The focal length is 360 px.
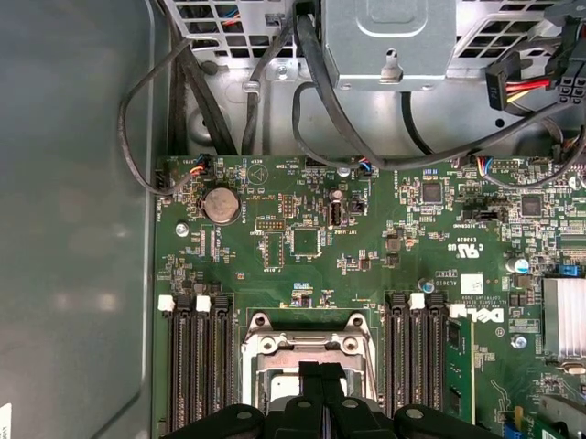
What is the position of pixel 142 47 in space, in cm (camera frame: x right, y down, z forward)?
(-8.4, -9.9, 20.0)

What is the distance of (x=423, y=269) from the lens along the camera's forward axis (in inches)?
8.24

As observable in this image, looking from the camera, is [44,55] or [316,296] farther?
[316,296]

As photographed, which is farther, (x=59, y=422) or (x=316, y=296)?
(x=316, y=296)

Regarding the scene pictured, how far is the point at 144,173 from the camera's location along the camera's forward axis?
0.20 meters

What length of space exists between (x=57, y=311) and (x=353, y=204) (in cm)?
14.7

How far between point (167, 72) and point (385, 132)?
0.14 metres

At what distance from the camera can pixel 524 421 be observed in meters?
0.19

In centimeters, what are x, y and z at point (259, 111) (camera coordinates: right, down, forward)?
(-2.1, -7.2, 23.1)

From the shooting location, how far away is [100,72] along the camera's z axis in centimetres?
15.8

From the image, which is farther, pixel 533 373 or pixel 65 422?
pixel 533 373

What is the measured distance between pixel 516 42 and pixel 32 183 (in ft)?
0.81

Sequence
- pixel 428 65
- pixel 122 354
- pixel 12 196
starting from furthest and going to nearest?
pixel 122 354
pixel 428 65
pixel 12 196

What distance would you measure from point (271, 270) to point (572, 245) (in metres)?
0.18

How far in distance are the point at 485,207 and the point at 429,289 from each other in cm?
6.0

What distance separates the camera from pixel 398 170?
0.698 ft

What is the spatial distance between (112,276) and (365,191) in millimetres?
142

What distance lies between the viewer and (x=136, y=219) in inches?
7.71

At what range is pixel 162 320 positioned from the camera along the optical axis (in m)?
0.21

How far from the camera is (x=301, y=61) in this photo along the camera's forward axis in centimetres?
22.5

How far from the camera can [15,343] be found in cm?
11.1

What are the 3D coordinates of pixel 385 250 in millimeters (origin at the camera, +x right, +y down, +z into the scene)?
(54, 15, 210)

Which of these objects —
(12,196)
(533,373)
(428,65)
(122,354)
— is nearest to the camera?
(12,196)
